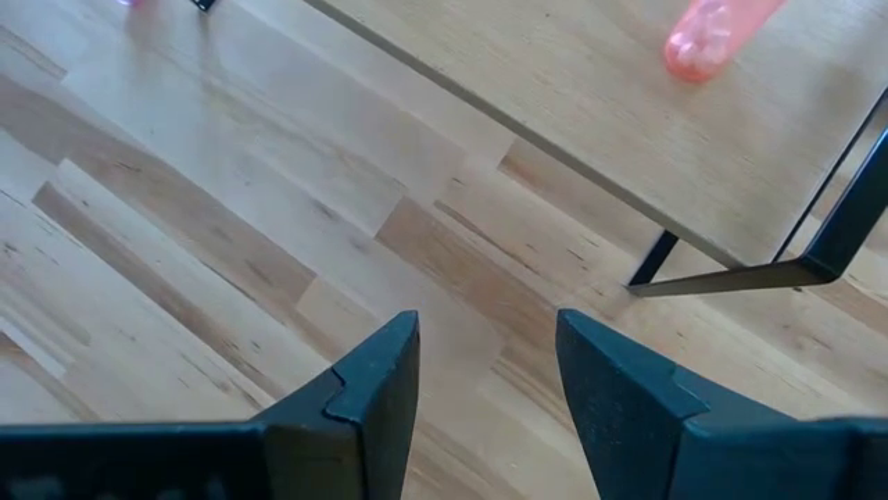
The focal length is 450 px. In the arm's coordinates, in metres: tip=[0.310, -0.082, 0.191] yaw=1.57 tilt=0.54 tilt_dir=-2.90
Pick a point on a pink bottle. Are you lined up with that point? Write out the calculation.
Pink bottle: pixel (719, 22)
Spot straight below the gripper: (510, 325)
Error right in the image ≈ 0.077 m
Error up in the image ≈ 0.104 m
Image right, in the arm's axes = (cos(yaw), sin(yaw)) = (cos(1.57), sin(1.57)) = (0.001, 1.000)
Image up, in the arm's axes = (-sin(yaw), cos(yaw)) = (-1.000, 0.001)
Move = error right · image right + error up · image up = 0.077 · (0.001, 1.000) + 0.104 · (-1.000, 0.001) = (-0.104, 0.077) m
New position = tip + move = (0.310, -0.082) + (-0.104, 0.077) = (0.206, -0.005) m
Length of the move = √((-0.104)² + 0.077²) = 0.129 m
Lined up (within 0.02 m)? 0.129 ≥ 0.02, so no
